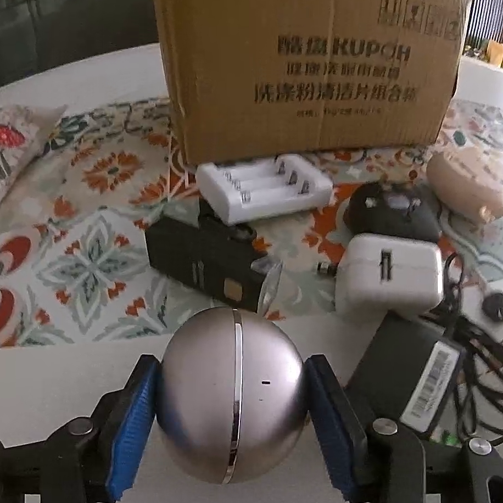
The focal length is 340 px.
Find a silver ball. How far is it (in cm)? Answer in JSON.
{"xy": [234, 396], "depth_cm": 9.5}
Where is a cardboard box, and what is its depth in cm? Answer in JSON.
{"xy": [283, 54], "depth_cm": 17.4}
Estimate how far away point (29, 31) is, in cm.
101.8
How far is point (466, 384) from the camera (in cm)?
12.0
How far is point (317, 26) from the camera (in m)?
0.16
